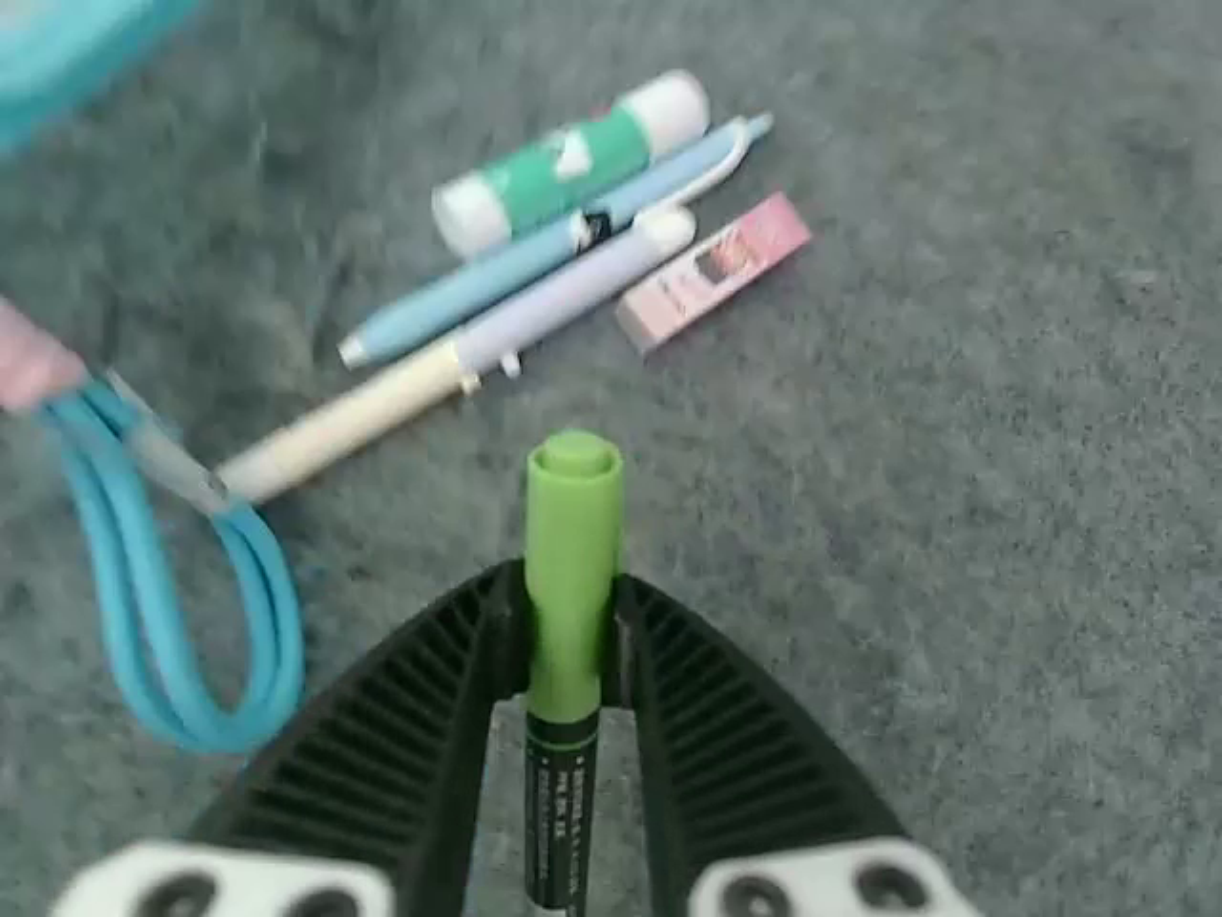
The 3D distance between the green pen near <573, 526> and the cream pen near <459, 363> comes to 11 cm.
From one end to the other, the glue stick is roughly 9 cm.
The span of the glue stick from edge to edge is 2 cm.
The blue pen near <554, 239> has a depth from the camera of 23 cm.
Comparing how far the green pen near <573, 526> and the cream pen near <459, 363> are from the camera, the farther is the cream pen.
